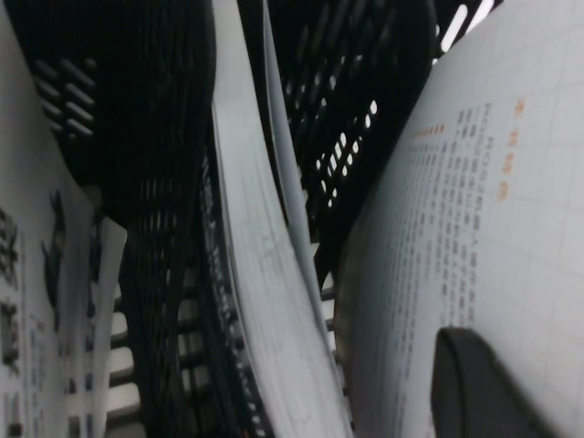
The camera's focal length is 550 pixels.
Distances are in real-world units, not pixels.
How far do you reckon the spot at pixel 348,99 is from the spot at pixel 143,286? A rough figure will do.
about 18 cm
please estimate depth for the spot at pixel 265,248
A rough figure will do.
about 16 cm
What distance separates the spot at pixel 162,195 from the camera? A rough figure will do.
about 25 cm
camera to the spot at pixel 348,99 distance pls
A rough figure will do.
about 25 cm
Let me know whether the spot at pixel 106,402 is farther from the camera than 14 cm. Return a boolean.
true
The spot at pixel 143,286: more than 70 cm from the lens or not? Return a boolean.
false
